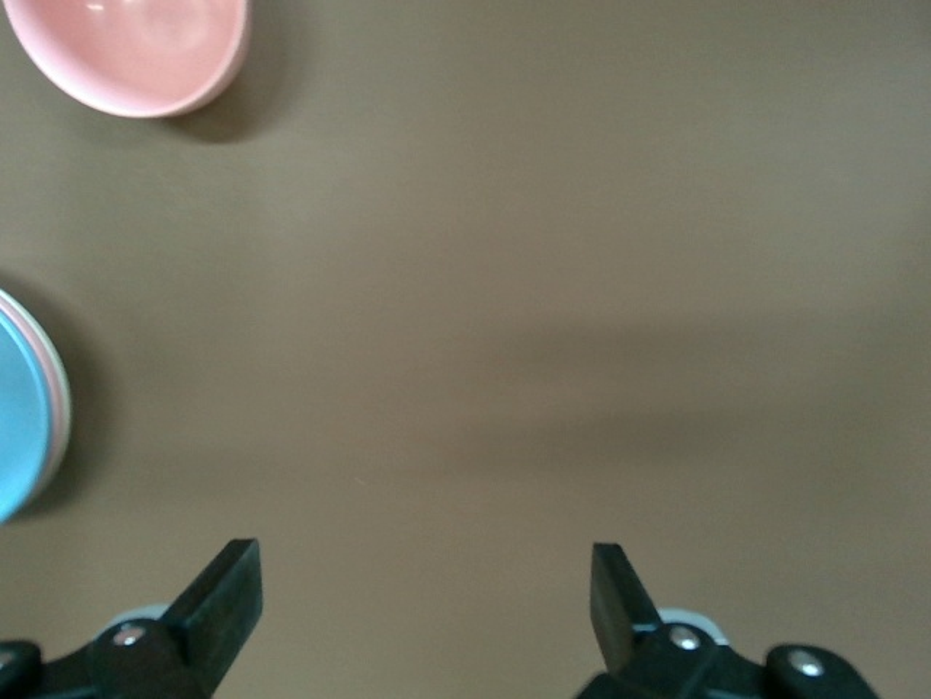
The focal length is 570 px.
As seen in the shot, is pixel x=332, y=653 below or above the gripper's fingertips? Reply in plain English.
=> In the shot, pixel x=332, y=653 is below the gripper's fingertips.
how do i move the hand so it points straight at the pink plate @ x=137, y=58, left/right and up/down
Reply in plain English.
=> In its own frame, the gripper should go toward the pink plate @ x=137, y=58 by 20.6 cm to the left and 22.8 cm up.
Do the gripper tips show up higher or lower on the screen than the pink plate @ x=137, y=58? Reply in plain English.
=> The gripper tips are lower in the shot.
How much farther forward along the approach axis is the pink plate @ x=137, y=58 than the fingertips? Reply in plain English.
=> The gripper's remaining advance to be level with the pink plate @ x=137, y=58 is 23.5 cm.
